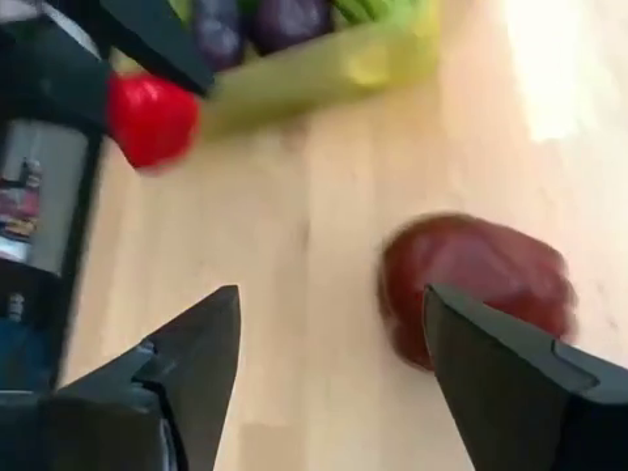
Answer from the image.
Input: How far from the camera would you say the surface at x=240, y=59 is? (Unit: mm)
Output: 302 millimetres
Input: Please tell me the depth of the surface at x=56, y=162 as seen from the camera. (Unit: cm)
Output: 45.5 centimetres
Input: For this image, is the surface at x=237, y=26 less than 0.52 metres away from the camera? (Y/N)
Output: Y
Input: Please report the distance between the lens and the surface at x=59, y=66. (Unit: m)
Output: 0.160 metres
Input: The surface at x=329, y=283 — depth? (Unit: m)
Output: 0.278 metres
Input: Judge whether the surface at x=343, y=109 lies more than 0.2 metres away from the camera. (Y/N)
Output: Y
